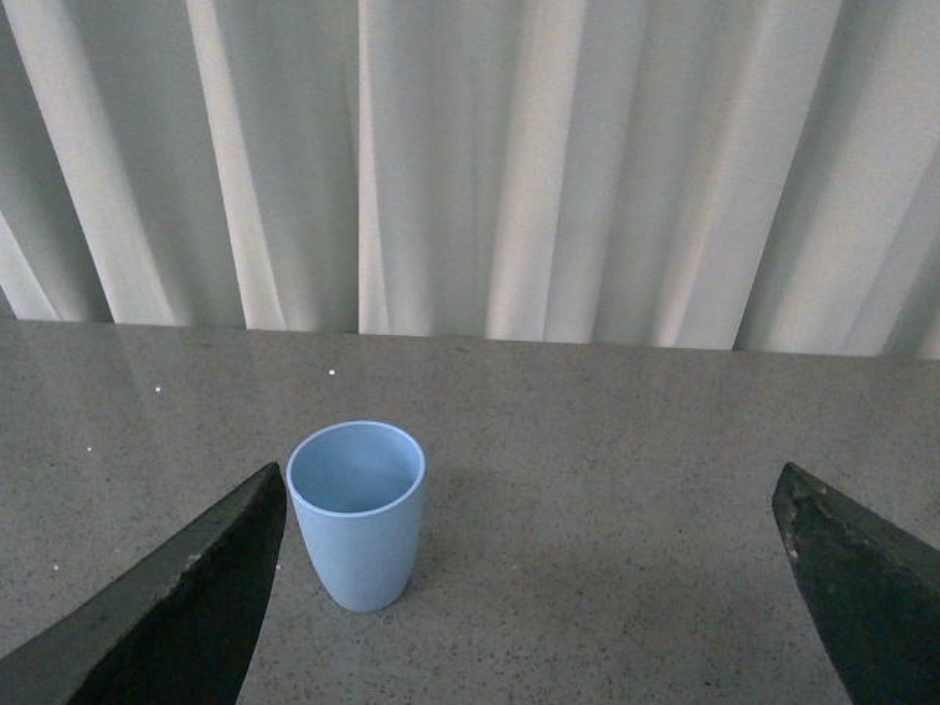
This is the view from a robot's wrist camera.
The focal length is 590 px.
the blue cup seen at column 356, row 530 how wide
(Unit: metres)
0.072 metres
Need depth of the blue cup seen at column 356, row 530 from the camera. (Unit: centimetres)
31.4 centimetres
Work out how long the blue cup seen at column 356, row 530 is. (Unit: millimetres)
117 millimetres
